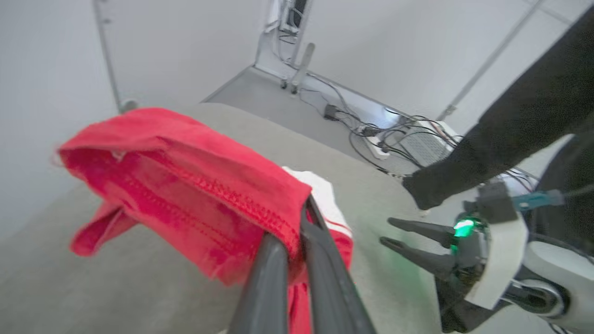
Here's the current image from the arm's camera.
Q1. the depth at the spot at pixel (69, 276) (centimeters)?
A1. Approximately 19.7 cm.

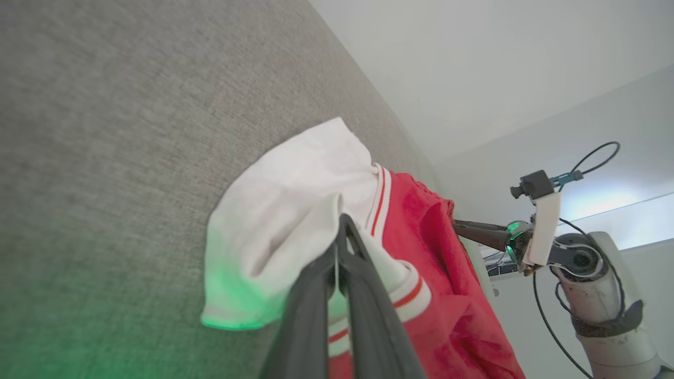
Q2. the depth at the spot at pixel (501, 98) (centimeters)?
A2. Approximately 59.0 cm.

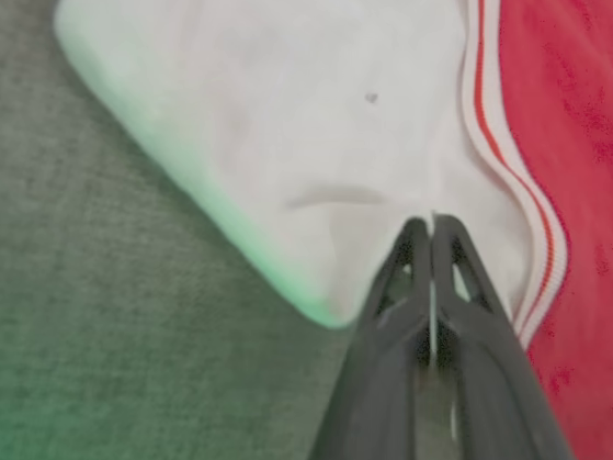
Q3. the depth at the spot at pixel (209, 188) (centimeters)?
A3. Approximately 10.6 cm.

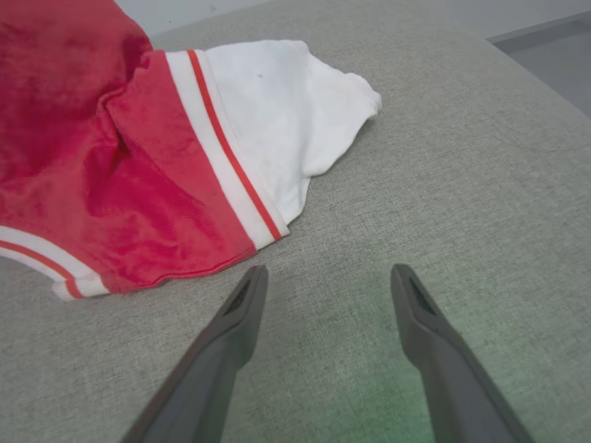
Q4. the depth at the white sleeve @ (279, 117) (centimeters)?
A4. Approximately 16.1 cm.

